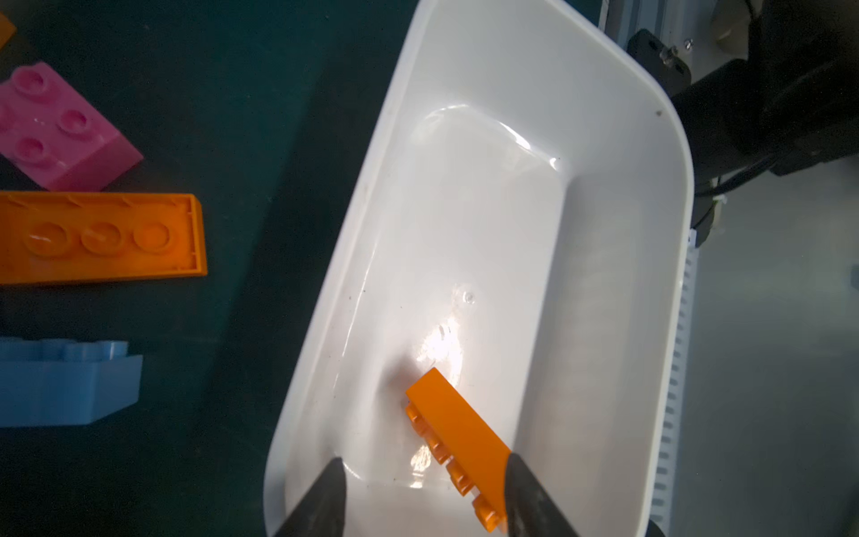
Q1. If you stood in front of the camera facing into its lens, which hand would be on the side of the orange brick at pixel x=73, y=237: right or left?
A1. right

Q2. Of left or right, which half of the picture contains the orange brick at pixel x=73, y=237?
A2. left

